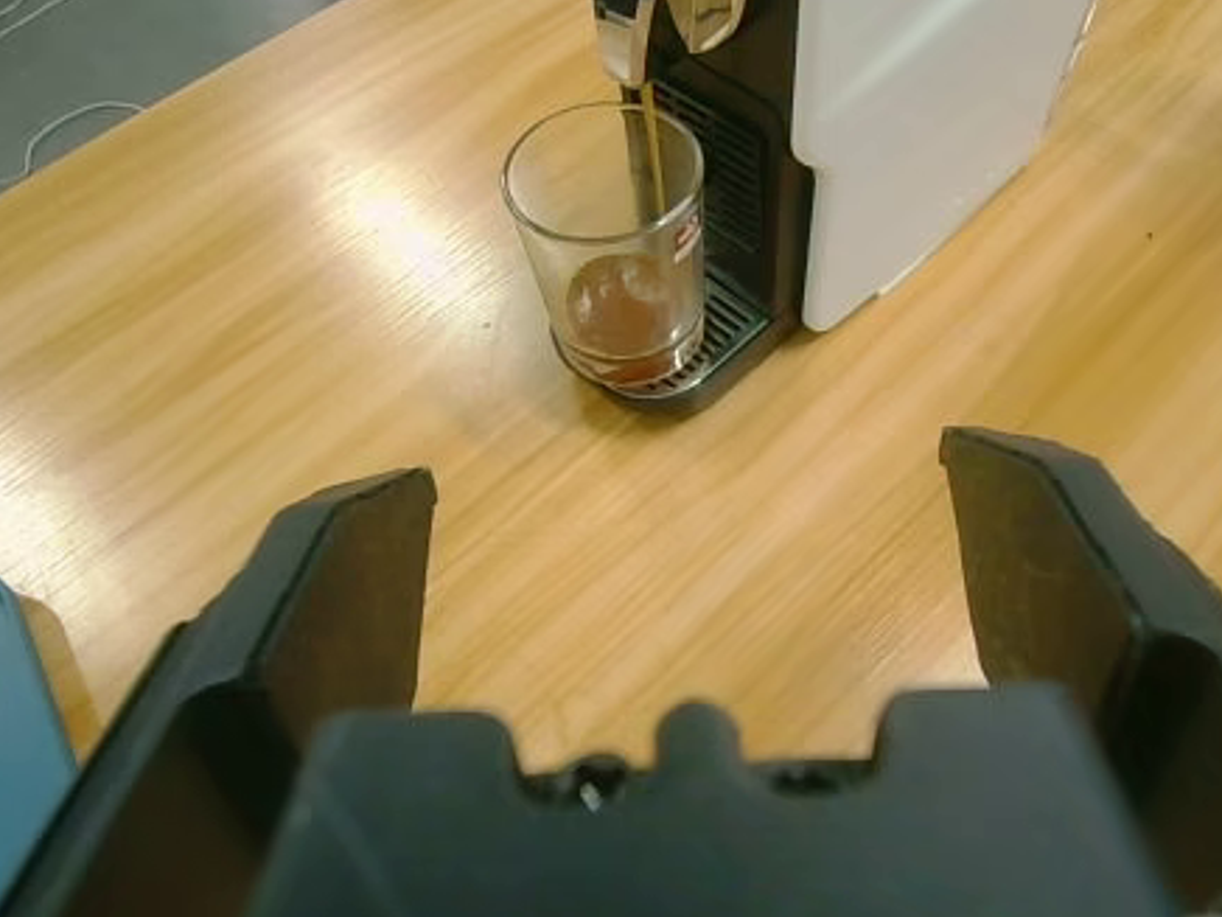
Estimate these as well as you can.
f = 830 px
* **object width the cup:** 6.4 centimeters
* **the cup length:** 10.5 centimeters
